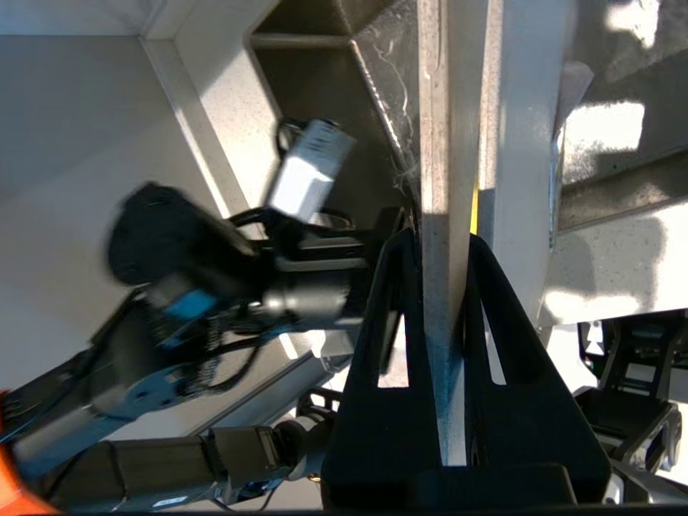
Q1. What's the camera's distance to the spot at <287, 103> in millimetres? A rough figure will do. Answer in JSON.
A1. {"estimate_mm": 775}

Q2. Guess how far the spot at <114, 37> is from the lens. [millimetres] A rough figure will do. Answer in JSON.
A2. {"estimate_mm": 737}

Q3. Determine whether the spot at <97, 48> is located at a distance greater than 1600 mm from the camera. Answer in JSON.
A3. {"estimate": false}

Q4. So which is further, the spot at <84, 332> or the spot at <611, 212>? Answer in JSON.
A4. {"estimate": "spot at <84, 332>"}

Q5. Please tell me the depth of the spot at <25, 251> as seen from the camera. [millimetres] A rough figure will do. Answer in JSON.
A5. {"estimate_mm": 686}

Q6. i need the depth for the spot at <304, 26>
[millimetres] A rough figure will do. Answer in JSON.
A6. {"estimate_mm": 741}

